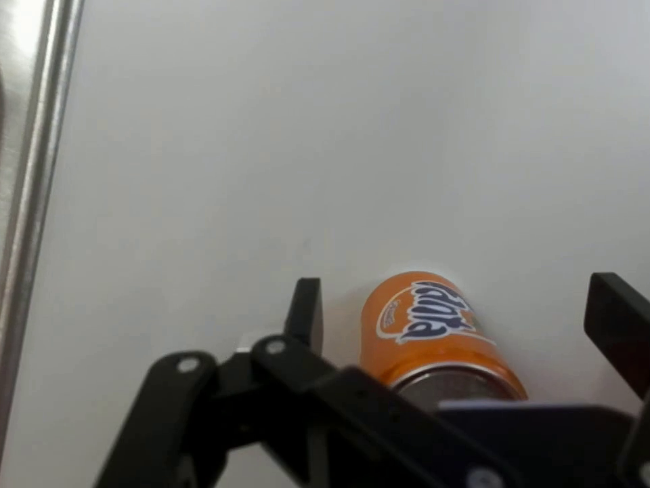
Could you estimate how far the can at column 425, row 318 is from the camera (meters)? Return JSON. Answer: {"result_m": 0.191}
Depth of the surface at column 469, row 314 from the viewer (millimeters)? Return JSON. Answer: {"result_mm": 208}
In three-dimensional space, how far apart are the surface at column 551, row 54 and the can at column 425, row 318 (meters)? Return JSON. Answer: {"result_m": 0.144}
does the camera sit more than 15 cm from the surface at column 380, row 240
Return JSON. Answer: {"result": true}
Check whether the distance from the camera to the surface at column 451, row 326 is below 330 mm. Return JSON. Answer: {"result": true}
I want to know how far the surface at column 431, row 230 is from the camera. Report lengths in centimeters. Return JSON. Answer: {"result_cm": 25.1}
